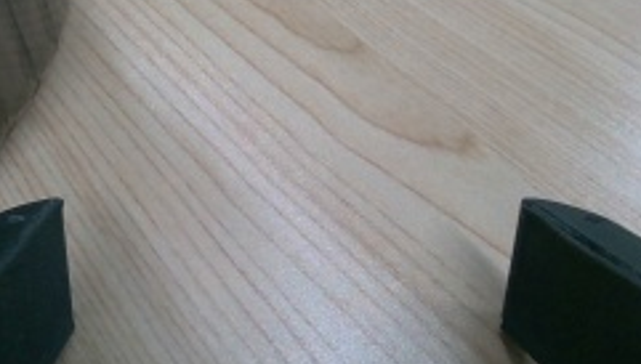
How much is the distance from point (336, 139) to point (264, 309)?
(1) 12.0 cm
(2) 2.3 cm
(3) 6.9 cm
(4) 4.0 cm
4
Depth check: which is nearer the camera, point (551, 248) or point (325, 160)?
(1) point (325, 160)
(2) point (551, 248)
2
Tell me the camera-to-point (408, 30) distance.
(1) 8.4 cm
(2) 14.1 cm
2
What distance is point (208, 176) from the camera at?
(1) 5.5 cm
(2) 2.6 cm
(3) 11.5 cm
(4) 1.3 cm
3
